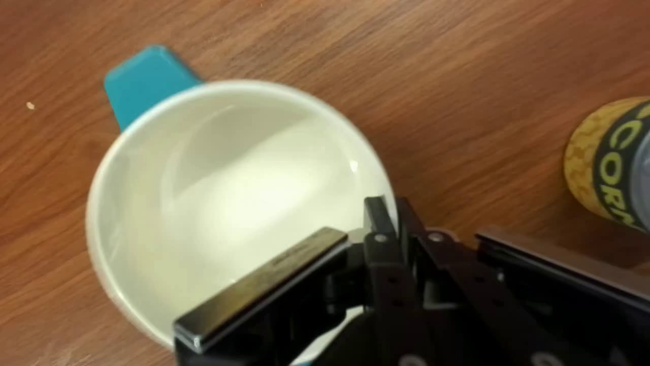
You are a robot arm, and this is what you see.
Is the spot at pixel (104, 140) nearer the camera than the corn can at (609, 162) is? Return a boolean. False
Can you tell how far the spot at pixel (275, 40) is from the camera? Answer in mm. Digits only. 220
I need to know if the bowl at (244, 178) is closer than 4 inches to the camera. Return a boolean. False
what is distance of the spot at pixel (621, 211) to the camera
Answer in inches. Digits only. 6.5
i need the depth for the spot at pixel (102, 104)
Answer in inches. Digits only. 9.6
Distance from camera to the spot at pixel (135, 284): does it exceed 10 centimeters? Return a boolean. True
